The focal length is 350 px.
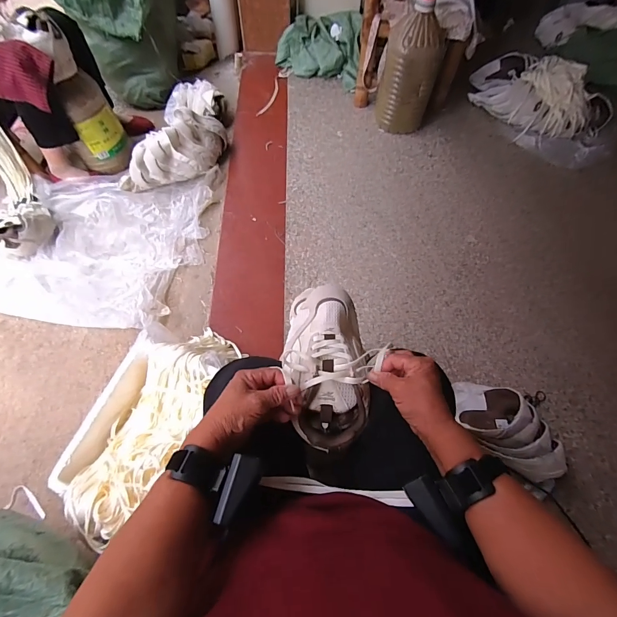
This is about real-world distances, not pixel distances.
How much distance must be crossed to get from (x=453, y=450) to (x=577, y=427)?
740 millimetres

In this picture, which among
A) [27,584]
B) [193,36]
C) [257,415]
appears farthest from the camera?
[193,36]

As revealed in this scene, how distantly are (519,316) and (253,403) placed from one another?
0.947 metres

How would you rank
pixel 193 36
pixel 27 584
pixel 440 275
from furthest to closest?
pixel 193 36, pixel 440 275, pixel 27 584

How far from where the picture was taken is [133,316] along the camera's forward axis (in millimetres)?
994

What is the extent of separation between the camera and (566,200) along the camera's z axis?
1.253 meters

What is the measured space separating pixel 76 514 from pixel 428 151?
1.547 m

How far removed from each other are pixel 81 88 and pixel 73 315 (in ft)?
2.407

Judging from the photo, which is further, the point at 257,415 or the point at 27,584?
the point at 27,584

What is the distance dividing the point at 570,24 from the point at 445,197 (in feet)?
4.083

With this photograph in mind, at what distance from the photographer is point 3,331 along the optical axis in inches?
41.97

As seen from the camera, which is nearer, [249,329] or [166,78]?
[249,329]

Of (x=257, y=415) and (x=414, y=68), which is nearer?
(x=257, y=415)

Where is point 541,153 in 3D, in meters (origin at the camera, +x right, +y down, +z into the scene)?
(0.908, -0.598, 1.372)

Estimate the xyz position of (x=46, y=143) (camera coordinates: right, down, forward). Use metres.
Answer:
(-0.868, -0.544, 1.199)

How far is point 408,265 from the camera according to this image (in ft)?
3.663

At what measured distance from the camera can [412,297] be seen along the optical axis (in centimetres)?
105.6

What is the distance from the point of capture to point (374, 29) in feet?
4.299

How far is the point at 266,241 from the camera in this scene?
3.717 ft

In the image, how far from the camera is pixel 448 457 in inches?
13.80

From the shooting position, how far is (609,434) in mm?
825

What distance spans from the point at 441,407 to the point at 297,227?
907mm

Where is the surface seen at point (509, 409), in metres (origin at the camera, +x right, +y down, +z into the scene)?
(0.488, 0.248, 0.818)
